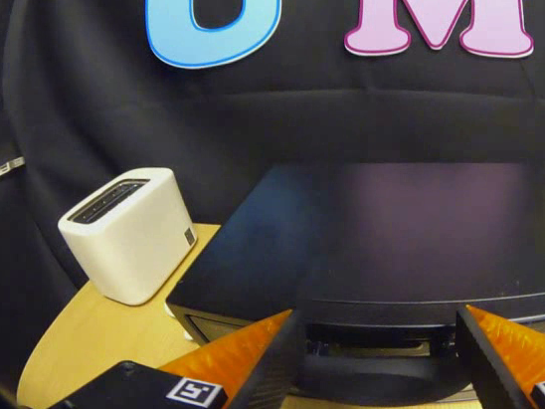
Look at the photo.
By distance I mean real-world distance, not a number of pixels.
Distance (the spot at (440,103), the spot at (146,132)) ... 24.9 inches
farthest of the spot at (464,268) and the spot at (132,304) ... the spot at (132,304)
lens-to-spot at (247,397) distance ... 3.3 inches
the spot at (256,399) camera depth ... 3.4 inches
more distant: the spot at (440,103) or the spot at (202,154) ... the spot at (202,154)
